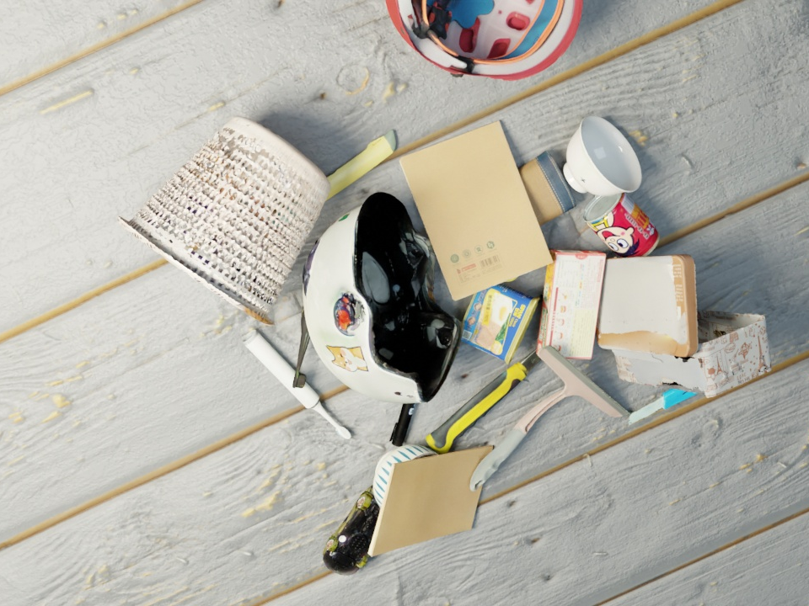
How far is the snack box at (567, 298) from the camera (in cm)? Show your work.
Endpoints: (580, 251), (566, 358)
Real span: about 15.4 cm
Span in the image = sqrt((580 - 566)^2 + (358 - 251)^2) = 108 px
Focal length: about 770 px
Depth = focal length * real span / span in the image = 770 * 15.4 / 108 = 109.8 cm
